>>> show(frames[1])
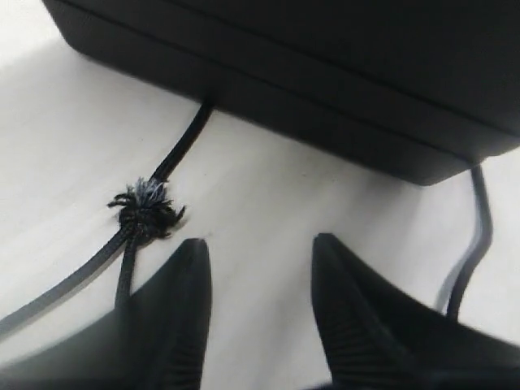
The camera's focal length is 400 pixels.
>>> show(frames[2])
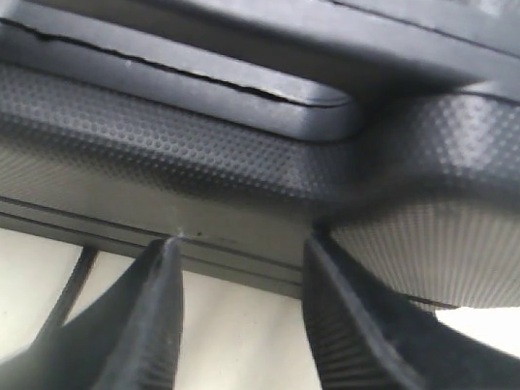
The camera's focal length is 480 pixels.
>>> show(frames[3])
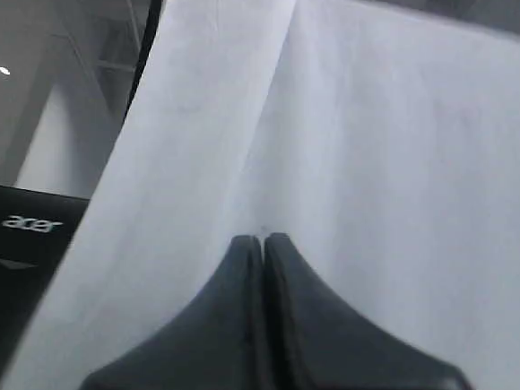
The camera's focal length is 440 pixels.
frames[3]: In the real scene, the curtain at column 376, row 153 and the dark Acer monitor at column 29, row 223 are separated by 66.5cm, point to point.
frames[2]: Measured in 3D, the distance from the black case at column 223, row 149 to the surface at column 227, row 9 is 3.5cm.
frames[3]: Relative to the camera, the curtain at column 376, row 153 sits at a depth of 79.4cm.
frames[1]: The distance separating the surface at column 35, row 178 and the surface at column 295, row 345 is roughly 17.2cm.
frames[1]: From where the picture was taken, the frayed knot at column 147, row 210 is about 23.0cm away.
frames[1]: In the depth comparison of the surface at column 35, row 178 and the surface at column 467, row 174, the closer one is the surface at column 35, row 178.
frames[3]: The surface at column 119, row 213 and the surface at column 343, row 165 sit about 39.0cm from each other.
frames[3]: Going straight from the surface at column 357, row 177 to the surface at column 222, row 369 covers 75.2cm.
